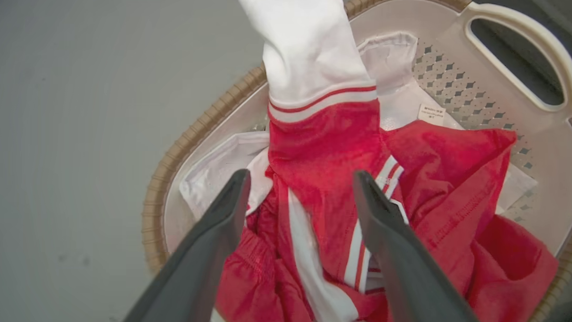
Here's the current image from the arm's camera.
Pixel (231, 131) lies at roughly 0.190 m from the camera.
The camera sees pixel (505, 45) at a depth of 0.279 m.
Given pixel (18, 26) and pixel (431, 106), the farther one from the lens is pixel (18, 26).
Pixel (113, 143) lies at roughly 0.299 m from the camera.
